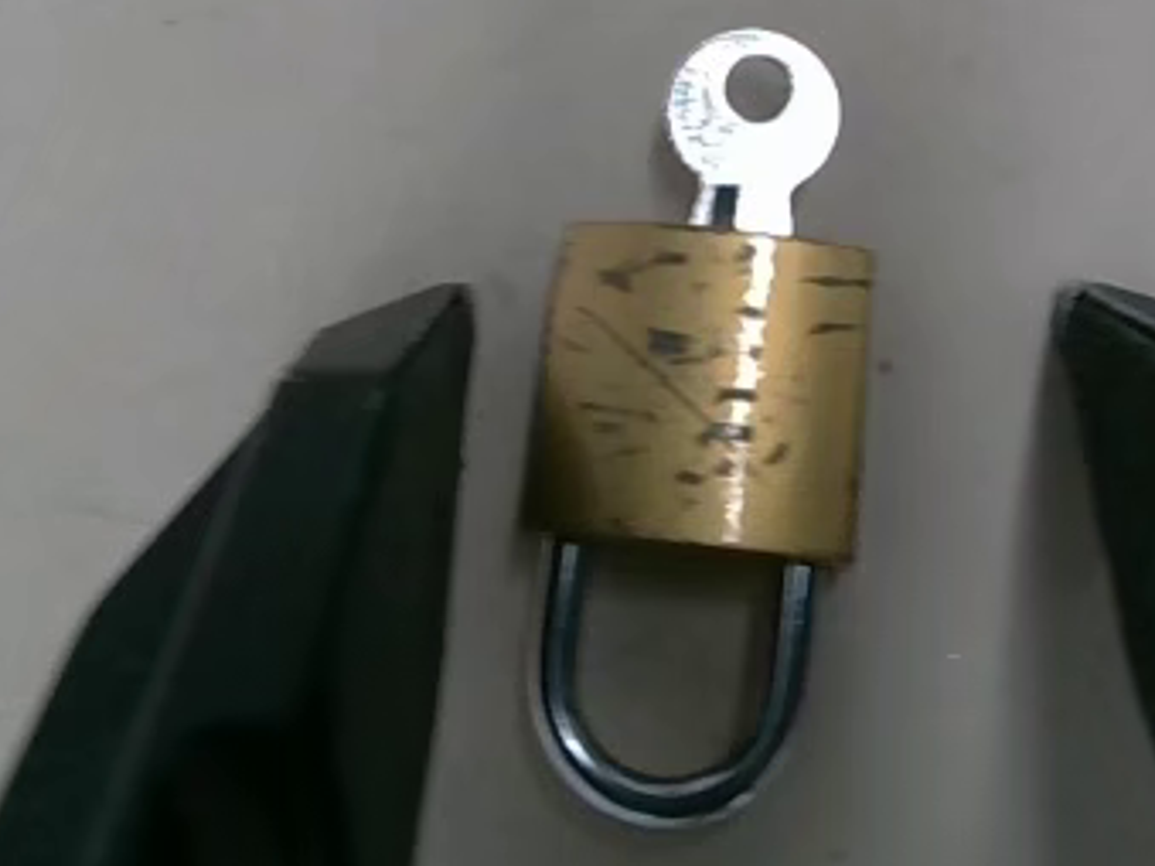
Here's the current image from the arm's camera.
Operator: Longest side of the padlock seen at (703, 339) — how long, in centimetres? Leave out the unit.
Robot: 5.9
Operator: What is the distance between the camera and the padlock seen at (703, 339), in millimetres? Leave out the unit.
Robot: 94
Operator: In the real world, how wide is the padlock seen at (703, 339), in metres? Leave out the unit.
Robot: 0.023
